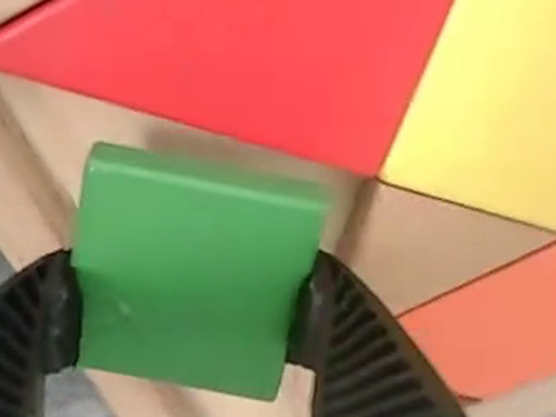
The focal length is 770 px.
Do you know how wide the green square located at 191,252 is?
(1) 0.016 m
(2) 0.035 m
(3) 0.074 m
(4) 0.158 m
2
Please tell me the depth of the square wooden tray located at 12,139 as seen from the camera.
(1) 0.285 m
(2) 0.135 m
2
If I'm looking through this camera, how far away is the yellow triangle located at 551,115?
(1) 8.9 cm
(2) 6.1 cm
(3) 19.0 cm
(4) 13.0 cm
4
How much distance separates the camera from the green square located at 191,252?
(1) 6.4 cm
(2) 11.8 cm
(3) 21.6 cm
2
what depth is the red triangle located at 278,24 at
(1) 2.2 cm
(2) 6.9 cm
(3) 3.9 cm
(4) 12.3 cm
4
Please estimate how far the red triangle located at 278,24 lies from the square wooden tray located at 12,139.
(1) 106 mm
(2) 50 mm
2
